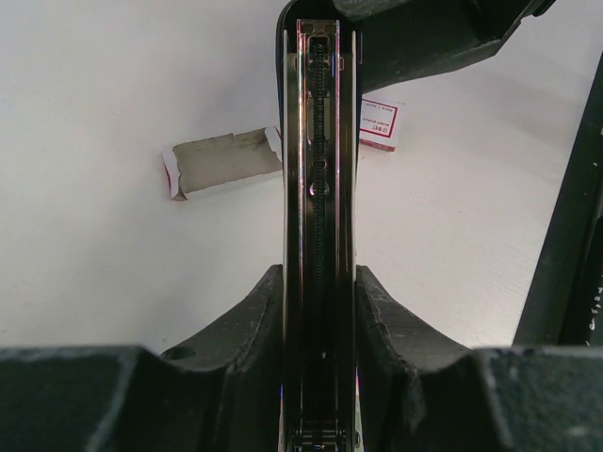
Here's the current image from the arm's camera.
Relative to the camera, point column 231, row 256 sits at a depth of 25.5 cm.
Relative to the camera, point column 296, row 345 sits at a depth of 11.9 cm.
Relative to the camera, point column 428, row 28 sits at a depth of 17.2 cm.
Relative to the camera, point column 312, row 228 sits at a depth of 12.3 cm.
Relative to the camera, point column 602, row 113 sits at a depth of 33.1 cm.
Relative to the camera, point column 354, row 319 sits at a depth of 11.9 cm.
